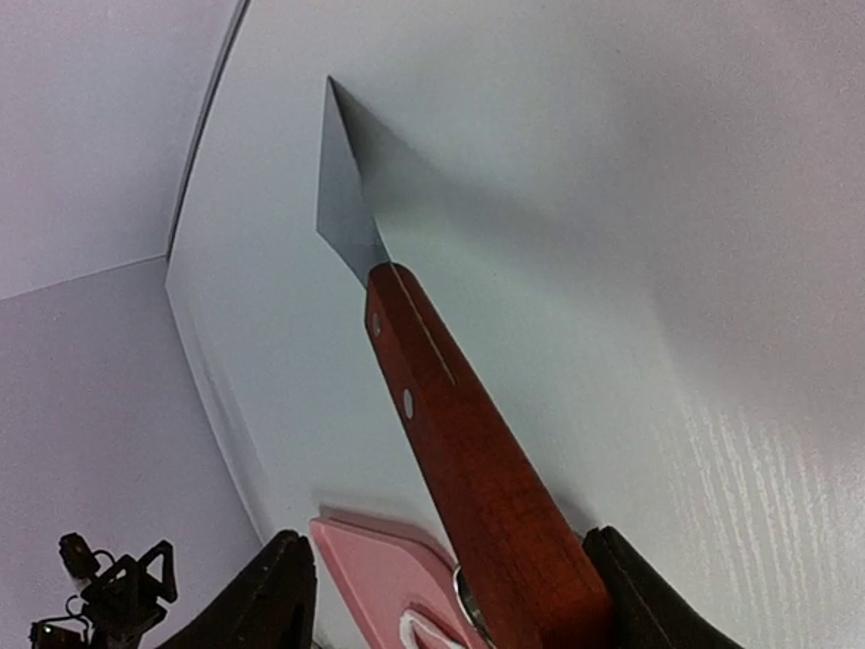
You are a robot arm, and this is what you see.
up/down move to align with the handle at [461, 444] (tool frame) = up: 2.2 centimeters
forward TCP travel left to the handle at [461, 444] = 1.0 centimeters
